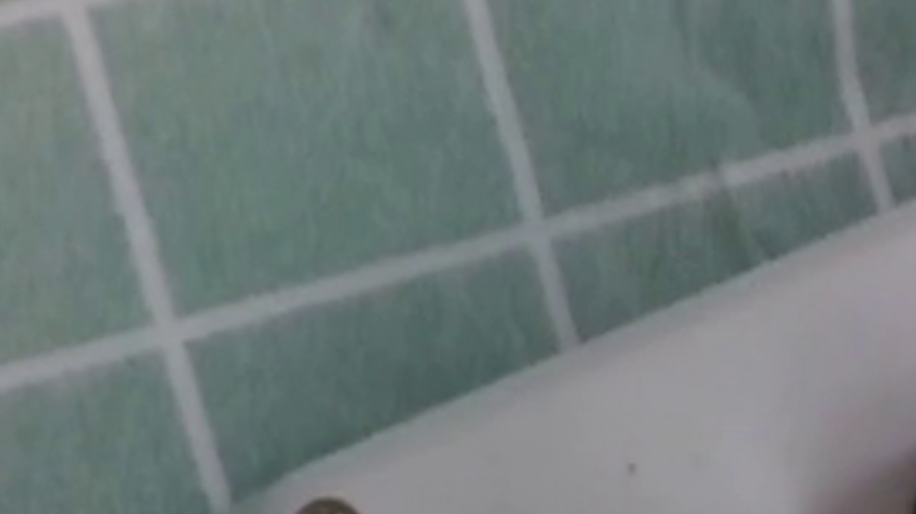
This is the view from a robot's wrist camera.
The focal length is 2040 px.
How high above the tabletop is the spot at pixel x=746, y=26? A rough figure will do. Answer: 0 cm
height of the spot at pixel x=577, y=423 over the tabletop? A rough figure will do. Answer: 6 cm
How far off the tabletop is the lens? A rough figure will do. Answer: 23 cm
